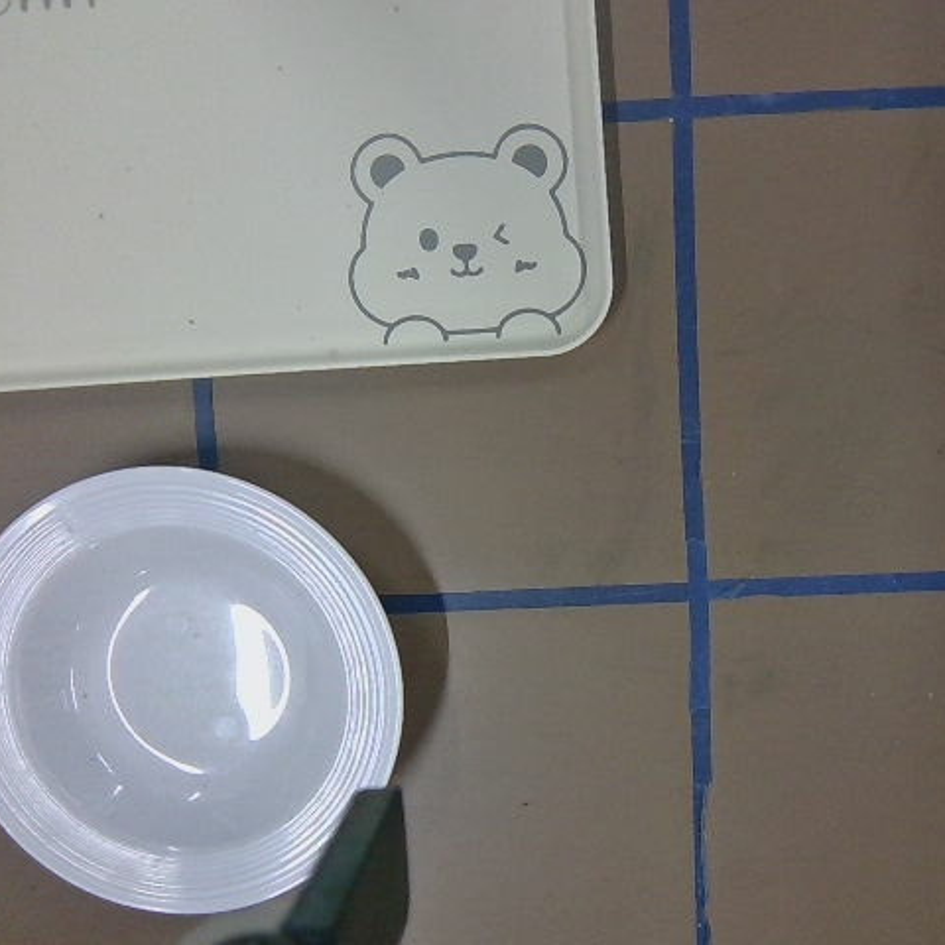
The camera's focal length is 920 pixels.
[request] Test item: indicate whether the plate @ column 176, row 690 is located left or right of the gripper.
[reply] Left
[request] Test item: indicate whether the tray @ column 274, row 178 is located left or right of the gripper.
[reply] Left
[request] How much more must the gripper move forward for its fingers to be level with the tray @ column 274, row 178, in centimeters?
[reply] 30.5 cm
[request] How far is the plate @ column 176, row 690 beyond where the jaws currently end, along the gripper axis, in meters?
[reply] 0.303 m
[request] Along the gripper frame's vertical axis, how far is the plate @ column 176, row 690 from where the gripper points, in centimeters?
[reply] 8.9 cm down
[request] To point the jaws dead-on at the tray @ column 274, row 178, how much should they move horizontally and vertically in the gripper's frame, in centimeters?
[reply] 17.6 cm left and 16.8 cm up
